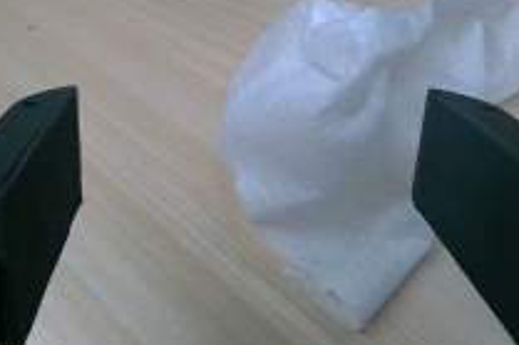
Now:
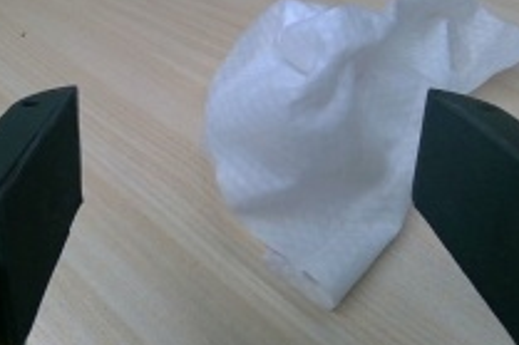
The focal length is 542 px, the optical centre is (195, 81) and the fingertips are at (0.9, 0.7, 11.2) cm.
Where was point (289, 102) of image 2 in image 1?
[318, 109]
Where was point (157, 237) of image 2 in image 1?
[169, 244]
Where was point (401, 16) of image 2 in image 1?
[437, 16]
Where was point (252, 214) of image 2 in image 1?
[273, 226]
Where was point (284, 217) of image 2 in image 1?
[307, 230]
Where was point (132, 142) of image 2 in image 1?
[146, 145]
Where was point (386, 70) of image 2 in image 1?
[418, 74]
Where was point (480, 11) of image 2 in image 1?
[515, 10]
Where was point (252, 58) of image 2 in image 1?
[275, 58]
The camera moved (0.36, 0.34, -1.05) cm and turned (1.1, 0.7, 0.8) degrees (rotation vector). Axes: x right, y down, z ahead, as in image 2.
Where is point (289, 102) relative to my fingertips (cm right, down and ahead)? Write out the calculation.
Same point in image 1: (318, 109)
Lens distortion: small
Without the rotation = (318, 109) rotated by (-1.1, -0.7, -0.8) degrees = (312, 118)
Parallax in x = 312 − 289 = 23 px
Pixels from centre = 312 − 195 = 117 px
Depth = (focal length × move right − pixels from centre × move ahead) / parallax = (542 × 0.36 − 117 × (-1.05)) / 23 = (195.12 − (-122.85)) / 23 = 317.97 / 23 = 13.8 cm
Right of the camera = (x − centre x) × depth / focal length = (289 − 195) × 13.8 / 542 = 2.4 cm
Down from the camera = (y − centre y) × depth / focal length = (102 − 81) × 13.8 / 542 = 0.5 cm
Offset = (right, down, depth) − fingertips = (2.4, 0.5, 13.8) − (0.9, 0.7, 11.2) = (1.5, -0.2, 2.6) cm
If I closed now, would that point be between the fingertips? no
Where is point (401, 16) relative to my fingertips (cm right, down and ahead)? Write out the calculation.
Same point in image 1: (437, 16)
Lens distortion: small
Without the rotation = (437, 16) rotated by (-1.1, -0.7, -0.8) degrees = (428, 24)
Parallax in x = 428 − 401 = 27 px
Pixels from centre = 428 − 195 = 233 px
Depth = (focal length × move right − pixels from centre × move ahead) / parallax = (542 × 0.36 − 233 × (-1.05)) / 27 = (195.12 − (-244.65)) / 27 = 439.77 / 27 = 16.3 cm
Right of the camera = (x − centre x) × depth / focal length = (401 − 195) × 16.3 / 542 = 6.2 cm
Down from the camera = (y − centre y) × depth / focal length = (16 − 81) × 16.3 / 542 = -2.0 cm
Offset = (right, down, depth) − fingertips = (6.2, -2.0, 16.3) − (0.9, 0.7, 11.2) = (5.3, -2.7, 5.1) cm
If I closed now, would that point be between the fingertips? no
